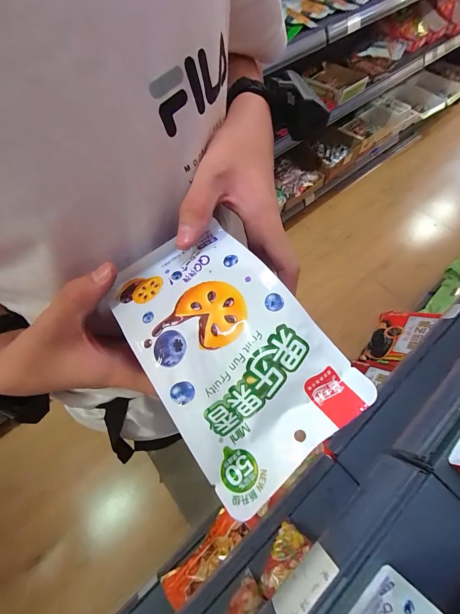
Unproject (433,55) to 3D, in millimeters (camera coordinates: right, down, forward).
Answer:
(1191, -1471, 1579)

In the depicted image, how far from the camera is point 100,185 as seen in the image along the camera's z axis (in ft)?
0.52

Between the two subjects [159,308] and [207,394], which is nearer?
[207,394]

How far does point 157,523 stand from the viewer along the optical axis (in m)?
1.19

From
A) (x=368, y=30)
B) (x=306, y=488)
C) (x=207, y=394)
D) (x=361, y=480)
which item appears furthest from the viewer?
(x=368, y=30)

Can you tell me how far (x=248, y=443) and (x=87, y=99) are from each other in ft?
0.62

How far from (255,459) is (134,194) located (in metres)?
0.17

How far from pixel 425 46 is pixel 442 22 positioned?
28.5cm

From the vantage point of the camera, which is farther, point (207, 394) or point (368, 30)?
point (368, 30)

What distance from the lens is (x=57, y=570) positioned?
1073mm

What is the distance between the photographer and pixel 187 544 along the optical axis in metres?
0.87

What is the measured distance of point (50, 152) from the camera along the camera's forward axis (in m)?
0.14

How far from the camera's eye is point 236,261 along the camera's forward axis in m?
0.17

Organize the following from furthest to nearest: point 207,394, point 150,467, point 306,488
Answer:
point 150,467 > point 306,488 > point 207,394

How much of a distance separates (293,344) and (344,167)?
1888 mm

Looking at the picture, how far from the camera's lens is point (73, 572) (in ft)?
3.53

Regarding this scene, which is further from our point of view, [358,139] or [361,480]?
[358,139]

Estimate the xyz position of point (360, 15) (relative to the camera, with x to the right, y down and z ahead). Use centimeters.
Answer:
(49.4, -109.9, 101.6)

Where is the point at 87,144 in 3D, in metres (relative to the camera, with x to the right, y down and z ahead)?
(-0.075, -0.086, 0.145)

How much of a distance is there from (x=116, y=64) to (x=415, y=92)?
106.46 inches

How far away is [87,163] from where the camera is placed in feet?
0.49

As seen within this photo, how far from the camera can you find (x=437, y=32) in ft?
5.26

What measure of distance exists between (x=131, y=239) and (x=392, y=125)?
2.20 meters
